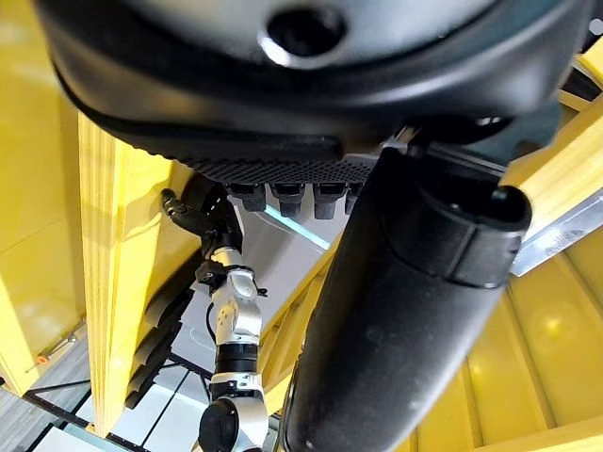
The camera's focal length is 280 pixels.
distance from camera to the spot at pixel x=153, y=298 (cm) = 69.6
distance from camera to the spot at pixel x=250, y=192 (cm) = 13.1
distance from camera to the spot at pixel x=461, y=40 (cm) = 3.8
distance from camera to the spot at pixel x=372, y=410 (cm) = 7.8
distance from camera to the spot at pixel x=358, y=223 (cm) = 6.5
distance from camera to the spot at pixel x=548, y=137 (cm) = 5.1
